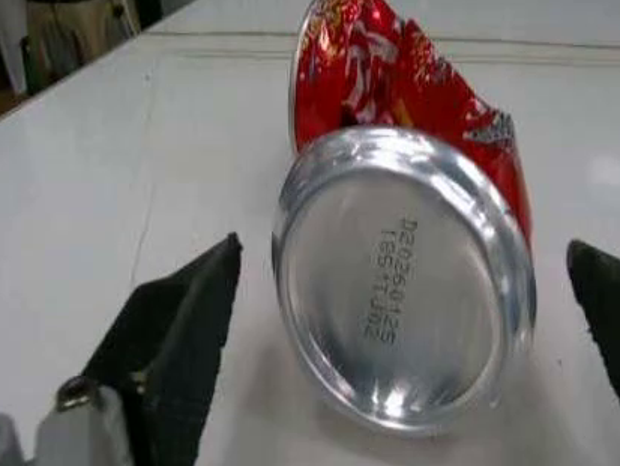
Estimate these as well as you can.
In this image, the depth of pixel 470,77 is roughly twenty-five centimetres.
In this image, the depth of the crushed red can @ 401,257 is roughly nine centimetres.
In this image, the depth of pixel 430,110 is roughly thirteen centimetres.
In this image, the depth of pixel 350,292 is roughly ten centimetres.
In this image, the depth of pixel 143,57 is roughly thirty-one centimetres.
In this image, the depth of pixel 562,462 is roughly ten centimetres.
